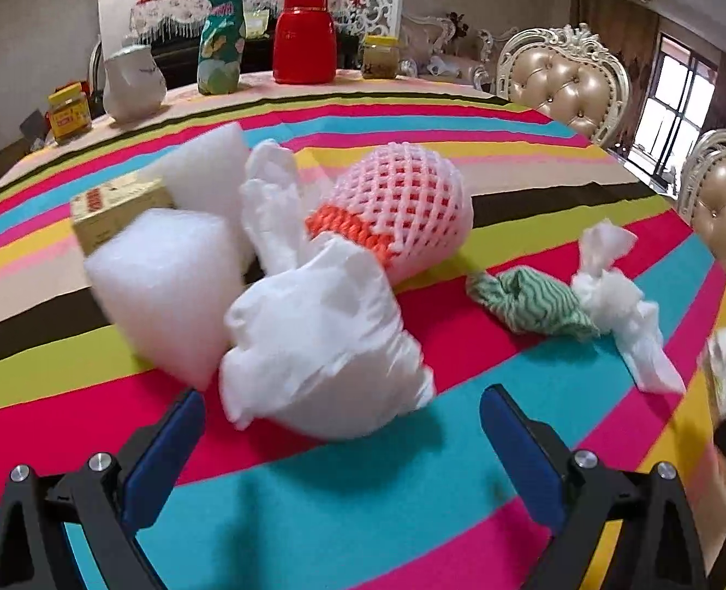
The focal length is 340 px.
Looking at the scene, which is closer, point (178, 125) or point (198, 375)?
point (198, 375)

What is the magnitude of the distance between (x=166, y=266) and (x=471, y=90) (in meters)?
0.869

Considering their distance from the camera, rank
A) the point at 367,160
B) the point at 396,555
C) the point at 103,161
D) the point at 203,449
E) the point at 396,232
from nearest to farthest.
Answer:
the point at 396,555
the point at 203,449
the point at 396,232
the point at 367,160
the point at 103,161

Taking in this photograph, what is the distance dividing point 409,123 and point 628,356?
0.407 metres

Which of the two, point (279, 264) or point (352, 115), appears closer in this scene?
point (279, 264)

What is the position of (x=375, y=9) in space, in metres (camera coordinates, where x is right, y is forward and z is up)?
(0.123, 1.699, 1.971)

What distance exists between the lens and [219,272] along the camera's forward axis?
0.428ft

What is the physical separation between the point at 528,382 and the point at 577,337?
0.180 ft

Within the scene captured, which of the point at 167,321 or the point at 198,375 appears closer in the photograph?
the point at 167,321

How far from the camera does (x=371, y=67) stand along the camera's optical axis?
0.647 meters

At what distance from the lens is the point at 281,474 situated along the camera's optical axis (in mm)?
125

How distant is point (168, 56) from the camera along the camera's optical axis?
4.605 feet

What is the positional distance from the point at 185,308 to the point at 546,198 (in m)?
0.362

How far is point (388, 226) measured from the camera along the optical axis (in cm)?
16.3

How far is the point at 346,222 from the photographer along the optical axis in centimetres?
16.6

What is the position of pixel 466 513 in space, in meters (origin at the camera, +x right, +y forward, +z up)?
(0.046, 0.118, -0.094)

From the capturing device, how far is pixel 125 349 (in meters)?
0.156

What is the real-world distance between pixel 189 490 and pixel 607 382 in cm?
23.9

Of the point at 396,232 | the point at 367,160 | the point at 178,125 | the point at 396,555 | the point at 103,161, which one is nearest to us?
the point at 396,555

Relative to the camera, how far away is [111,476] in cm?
5.7

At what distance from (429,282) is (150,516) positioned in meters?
0.194

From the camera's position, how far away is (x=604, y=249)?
0.180 m

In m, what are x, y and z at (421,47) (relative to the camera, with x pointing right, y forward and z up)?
(0.582, 2.487, 2.304)
